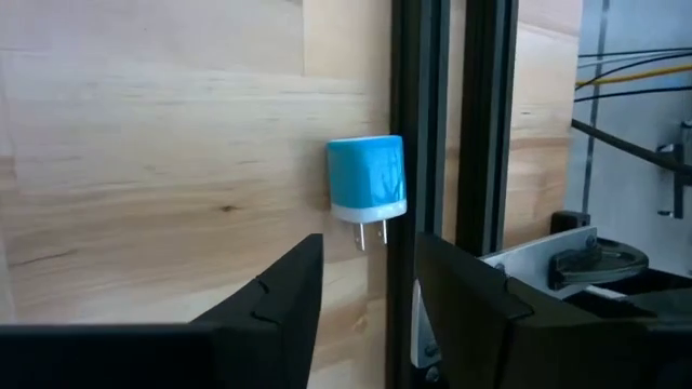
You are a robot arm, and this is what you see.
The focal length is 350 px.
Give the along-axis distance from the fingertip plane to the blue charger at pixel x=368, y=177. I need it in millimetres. 49 millimeters.
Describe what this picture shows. A blue and white plug with two metal prongs lies on a light wooden surface beside black rails, with dark gripper fingers in the foreground.
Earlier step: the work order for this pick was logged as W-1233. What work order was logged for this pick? The work order logged was W-1233.
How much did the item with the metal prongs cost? Can't tell from the photo.
